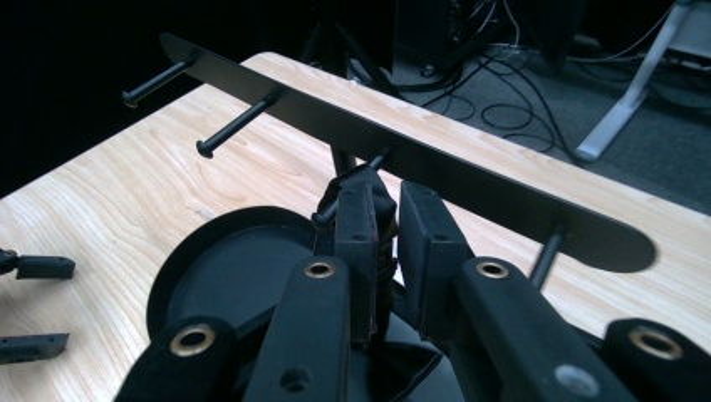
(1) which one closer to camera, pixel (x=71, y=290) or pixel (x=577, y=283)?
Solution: Pixel (x=577, y=283).
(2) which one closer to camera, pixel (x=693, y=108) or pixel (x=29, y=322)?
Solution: Pixel (x=29, y=322).
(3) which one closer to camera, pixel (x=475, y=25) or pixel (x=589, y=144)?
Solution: Pixel (x=589, y=144).
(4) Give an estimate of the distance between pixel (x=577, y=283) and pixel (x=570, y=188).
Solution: 11 cm.
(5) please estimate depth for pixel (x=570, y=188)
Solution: 35 cm.
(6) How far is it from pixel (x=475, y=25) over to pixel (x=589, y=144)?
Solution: 77 cm.
